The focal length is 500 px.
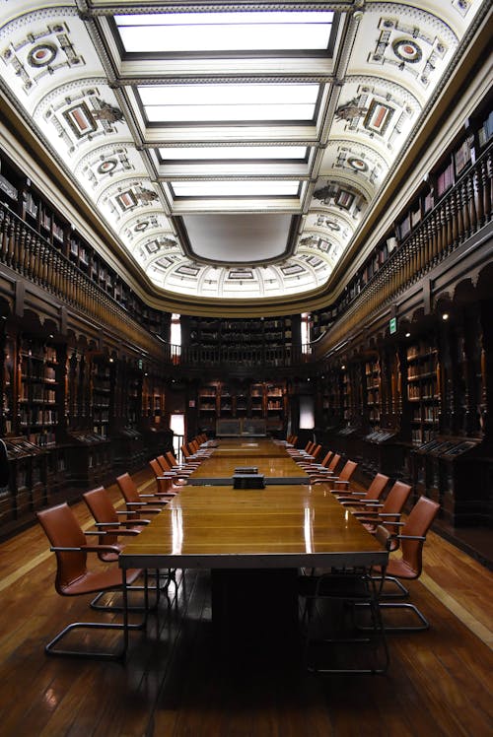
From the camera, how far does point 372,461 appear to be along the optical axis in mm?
9836

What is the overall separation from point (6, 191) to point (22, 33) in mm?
2085

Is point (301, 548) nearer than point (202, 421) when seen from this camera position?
Yes

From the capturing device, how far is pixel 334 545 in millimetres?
2379

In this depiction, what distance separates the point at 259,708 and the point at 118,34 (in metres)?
7.89

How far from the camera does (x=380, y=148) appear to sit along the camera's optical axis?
9391mm

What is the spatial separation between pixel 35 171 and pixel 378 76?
220 inches

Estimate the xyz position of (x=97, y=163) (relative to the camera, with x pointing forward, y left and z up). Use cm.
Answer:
(1001, 299, 411)

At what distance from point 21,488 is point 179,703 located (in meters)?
5.16

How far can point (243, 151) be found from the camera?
33.5 feet

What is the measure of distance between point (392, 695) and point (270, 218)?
41.8 ft

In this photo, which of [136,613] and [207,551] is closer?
[207,551]

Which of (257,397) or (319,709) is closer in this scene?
(319,709)

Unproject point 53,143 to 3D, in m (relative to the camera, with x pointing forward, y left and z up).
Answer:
(8.77, 3.38, 3.95)

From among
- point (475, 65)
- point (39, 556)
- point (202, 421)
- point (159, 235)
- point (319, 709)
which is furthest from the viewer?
point (202, 421)

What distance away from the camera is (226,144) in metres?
9.35

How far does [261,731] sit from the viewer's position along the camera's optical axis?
202 cm

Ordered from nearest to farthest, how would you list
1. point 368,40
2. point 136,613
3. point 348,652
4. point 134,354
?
point 348,652 → point 136,613 → point 368,40 → point 134,354

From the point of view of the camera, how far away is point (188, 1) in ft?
19.7

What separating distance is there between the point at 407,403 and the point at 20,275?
6.40 m

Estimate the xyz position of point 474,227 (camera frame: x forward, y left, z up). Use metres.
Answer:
(4.88, -2.23, 1.38)

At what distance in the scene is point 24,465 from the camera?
6766mm

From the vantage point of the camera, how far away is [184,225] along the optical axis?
14062 millimetres
